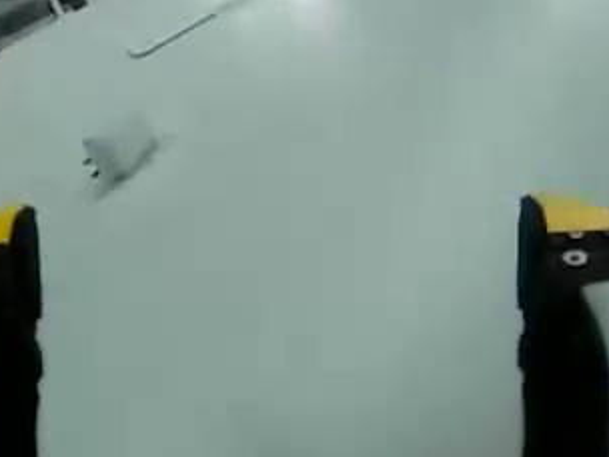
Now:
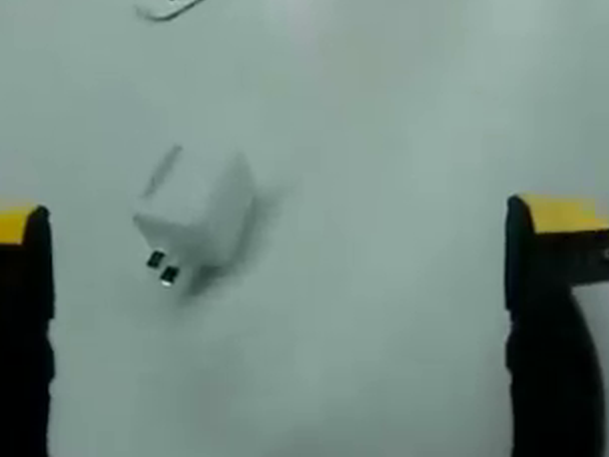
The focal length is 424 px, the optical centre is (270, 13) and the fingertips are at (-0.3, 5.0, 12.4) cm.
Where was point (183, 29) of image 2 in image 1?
[159, 63]
